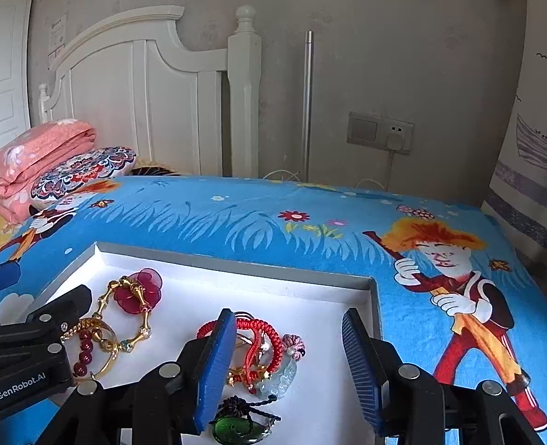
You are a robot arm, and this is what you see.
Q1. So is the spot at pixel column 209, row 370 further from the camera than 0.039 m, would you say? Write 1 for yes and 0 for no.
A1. 1

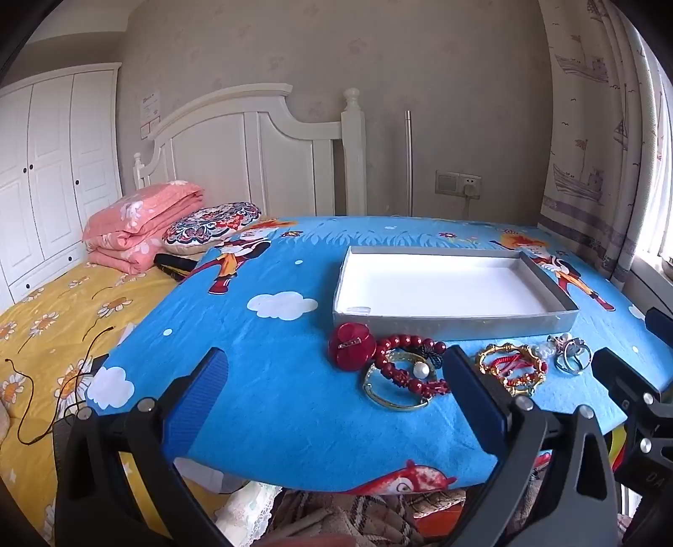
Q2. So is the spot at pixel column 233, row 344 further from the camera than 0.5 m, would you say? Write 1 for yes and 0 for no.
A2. 0

